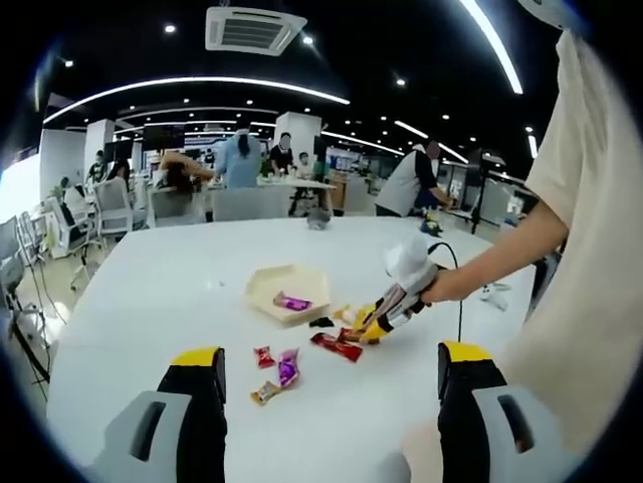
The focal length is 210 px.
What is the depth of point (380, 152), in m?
5.544
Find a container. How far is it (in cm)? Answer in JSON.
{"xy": [263, 282], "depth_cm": 54.0}
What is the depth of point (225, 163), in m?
1.604
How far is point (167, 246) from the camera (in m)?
0.659
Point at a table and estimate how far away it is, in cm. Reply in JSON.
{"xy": [211, 267], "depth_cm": 58.0}
